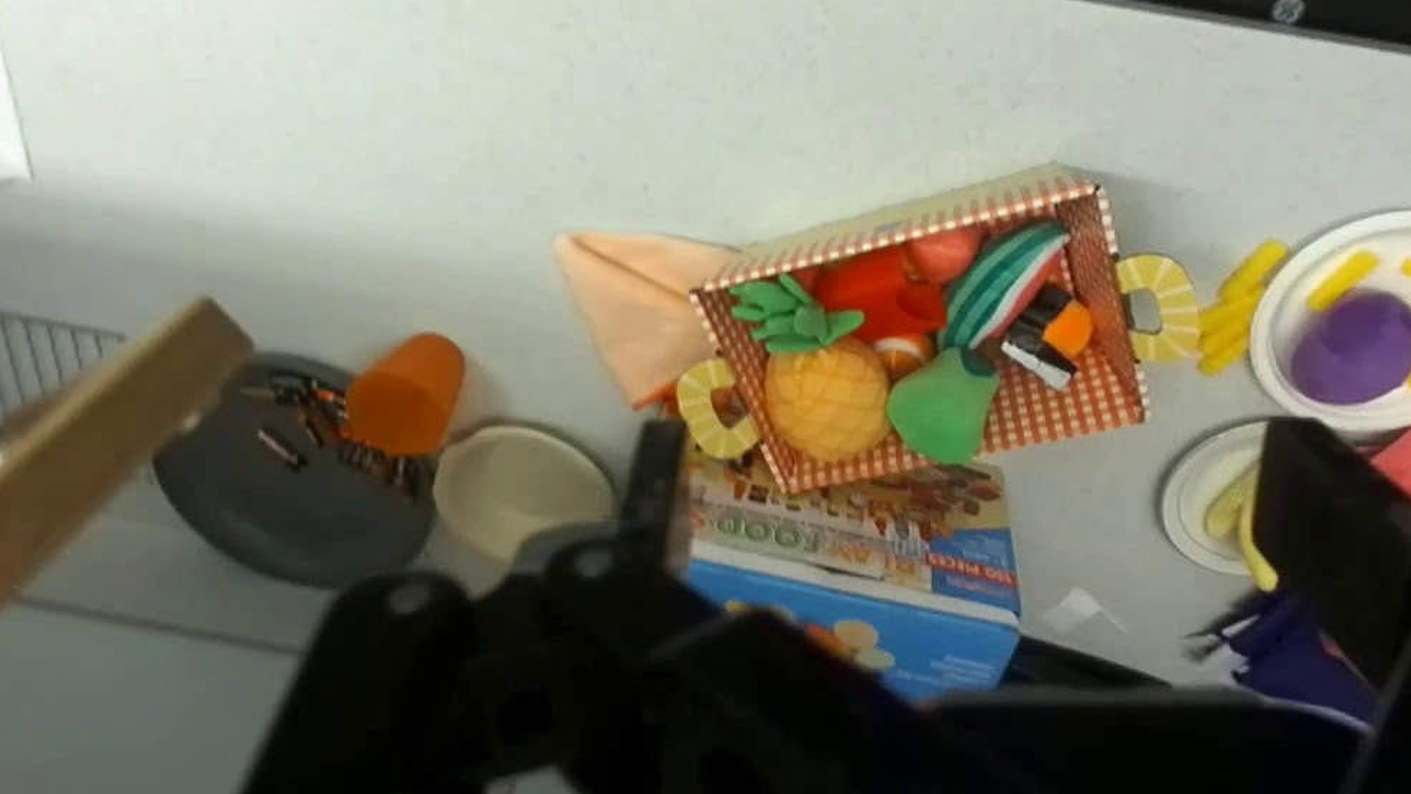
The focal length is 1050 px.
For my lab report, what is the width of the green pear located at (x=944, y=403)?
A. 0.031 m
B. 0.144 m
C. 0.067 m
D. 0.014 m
C
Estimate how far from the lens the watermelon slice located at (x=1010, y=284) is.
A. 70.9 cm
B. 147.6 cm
A
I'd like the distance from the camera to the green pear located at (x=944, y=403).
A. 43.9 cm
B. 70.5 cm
B
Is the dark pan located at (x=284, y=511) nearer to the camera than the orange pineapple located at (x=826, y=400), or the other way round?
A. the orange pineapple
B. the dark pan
A
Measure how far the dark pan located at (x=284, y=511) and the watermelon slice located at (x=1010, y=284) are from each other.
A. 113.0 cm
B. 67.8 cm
B
